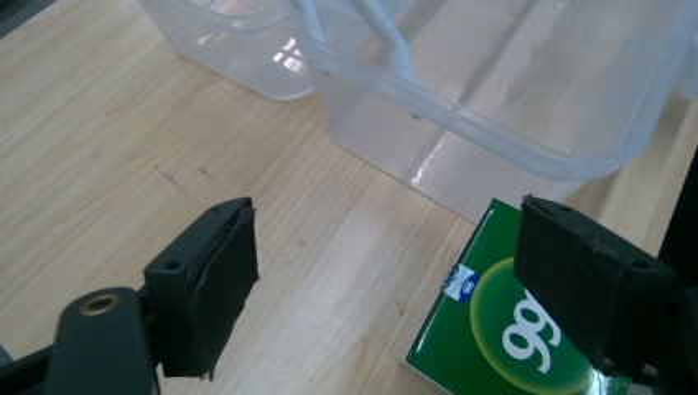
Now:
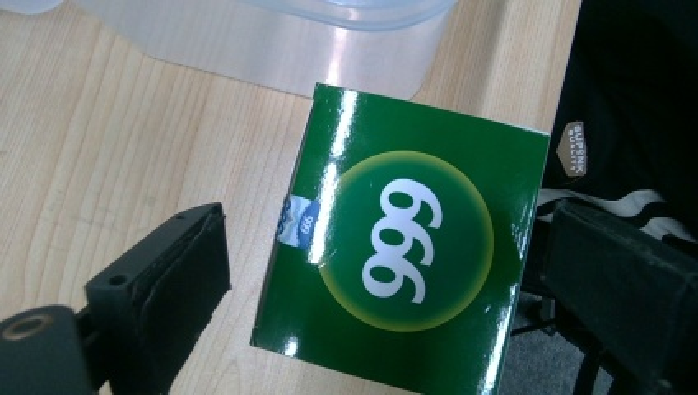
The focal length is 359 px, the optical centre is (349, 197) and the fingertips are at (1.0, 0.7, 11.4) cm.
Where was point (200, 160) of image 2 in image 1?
[349, 225]
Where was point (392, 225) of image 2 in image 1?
[531, 307]
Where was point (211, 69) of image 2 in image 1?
[377, 166]
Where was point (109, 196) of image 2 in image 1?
[272, 230]
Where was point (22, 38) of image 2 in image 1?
[255, 110]
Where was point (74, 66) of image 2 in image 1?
[282, 136]
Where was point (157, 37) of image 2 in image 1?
[347, 132]
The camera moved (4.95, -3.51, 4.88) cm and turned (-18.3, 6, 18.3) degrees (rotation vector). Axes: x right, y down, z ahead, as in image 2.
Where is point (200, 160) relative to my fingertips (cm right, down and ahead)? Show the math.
Match in image 1: (349, 225)
Lens distortion: small
With the camera's turn undone = (349, 225) rotated by (18.3, -6, -18.3) degrees = (301, 115)
Parallax in x = 301 - 200 = 101 px
Pixels from centre = 301 - 349 = -48 px
Depth = (focal length · move right - pixels from centre · move ahead) / parallax = (359 · 4.95 - (-48) · 4.88) / 101 = (1777.05 - (-234.24)) / 101 = 2011.29 / 101 = 19.9 cm
Right of the camera = (x - centre x) · depth / focal length = (200 - 349) · 19.9 / 359 = -8.3 cm
Down from the camera = (y - centre y) · depth / focal length = (160 - 197) · 19.9 / 359 = -2.1 cm
Offset = (right, down, depth) - fingertips = (-8.3, -2.1, 19.9) - (1.0, 0.7, 11.4) = (-9.3, -2.8, 8.5) cm
If I closed now, would that point be between the fingertips? no
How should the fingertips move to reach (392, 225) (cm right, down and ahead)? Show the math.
Match in image 1: (531, 307)
Lens distortion: small
With the camera's turn undone = (531, 307) rotated by (18.3, -6, -18.3) degrees = (489, 136)
Parallax in x = 489 - 392 = 97 px
Pixels from centre = 489 - 349 = 140 px
Depth = (focal length · move right - pixels from centre · move ahead) / parallax = (359 · 4.95 - 140 · 4.88) / 97 = (1777.05 - 683.2) / 97 = 1093.85 / 97 = 11.3 cm
Right of the camera = (x - centre x) · depth / focal length = (392 - 349) · 11.3 / 359 = 1.4 cm
Down from the camera = (y - centre y) · depth / focal length = (225 - 197) · 11.3 / 359 = 0.9 cm
Offset = (right, down, depth) - fingertips = (1.4, 0.9, 11.3) - (1.0, 0.7, 11.4) = (0.4, 0.2, -0.1) cm
If I closed now, would that point be between the fingertips? yes
